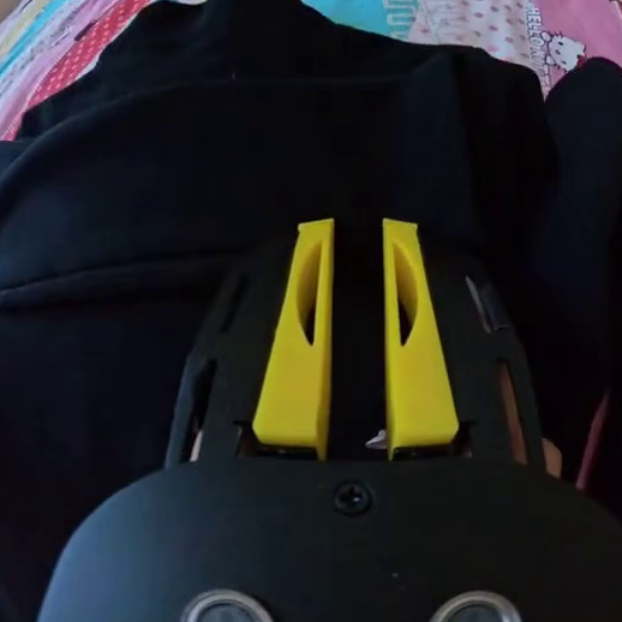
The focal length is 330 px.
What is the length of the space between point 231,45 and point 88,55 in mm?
256

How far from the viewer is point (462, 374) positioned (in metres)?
0.070

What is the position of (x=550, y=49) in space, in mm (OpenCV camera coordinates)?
(179, -187, 154)

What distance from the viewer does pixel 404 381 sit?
71 mm

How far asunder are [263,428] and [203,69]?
7.58 inches

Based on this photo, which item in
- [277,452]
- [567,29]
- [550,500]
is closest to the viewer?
[550,500]

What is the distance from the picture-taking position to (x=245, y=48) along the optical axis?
152 mm

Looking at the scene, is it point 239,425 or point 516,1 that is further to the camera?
point 516,1

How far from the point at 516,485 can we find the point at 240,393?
0.057m

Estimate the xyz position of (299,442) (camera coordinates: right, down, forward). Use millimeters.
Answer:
(-3, 27, 66)

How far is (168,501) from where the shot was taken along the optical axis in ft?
0.171

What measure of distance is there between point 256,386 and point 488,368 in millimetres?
52

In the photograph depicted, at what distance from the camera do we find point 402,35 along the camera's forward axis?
0.172 meters

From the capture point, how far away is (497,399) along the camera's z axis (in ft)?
0.213

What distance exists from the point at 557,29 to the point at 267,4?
23.6 cm

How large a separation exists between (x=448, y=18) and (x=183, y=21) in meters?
0.201

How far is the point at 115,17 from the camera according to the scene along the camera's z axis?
263mm

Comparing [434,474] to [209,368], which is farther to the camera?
[209,368]

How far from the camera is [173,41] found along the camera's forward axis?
167 mm

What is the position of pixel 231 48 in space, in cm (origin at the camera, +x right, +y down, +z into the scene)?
(-5.2, -14.9, 15.3)

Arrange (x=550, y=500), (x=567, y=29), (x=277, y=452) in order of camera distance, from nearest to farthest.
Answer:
(x=550, y=500) < (x=277, y=452) < (x=567, y=29)

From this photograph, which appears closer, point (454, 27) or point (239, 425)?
point (239, 425)

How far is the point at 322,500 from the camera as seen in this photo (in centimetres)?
5.2
